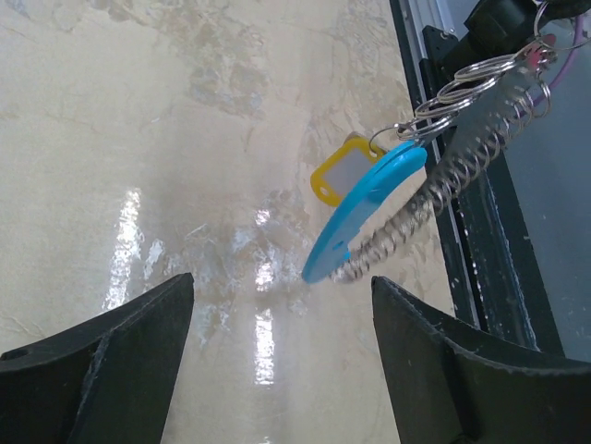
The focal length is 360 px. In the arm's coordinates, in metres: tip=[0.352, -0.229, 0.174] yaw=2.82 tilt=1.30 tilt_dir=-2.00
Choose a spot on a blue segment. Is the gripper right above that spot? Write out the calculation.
Blue segment: at (407, 157)
Where the gripper would land: (217, 336)
Gap right in the picture ≈ 0.026 m
Gap up in the picture ≈ 0.033 m
Picture right, in the arm's axes = (cos(yaw), sin(yaw)) = (cos(2.82), sin(2.82)) = (-0.949, 0.316)
Picture up, in the arm's axes = (-sin(yaw), cos(yaw)) = (-0.316, -0.949)
Move = gap right × picture right + gap up × picture up = 0.026 × (-0.949, 0.316) + 0.033 × (-0.316, -0.949) = (-0.035, -0.023) m
Target = tip + move = (0.352, -0.229) + (-0.035, -0.023) = (0.317, -0.252) m
Length of the move = √((-0.035)² + (-0.023)²) = 0.042 m
Lined up (within 0.02 m)? 0.042 ≥ 0.02, so no
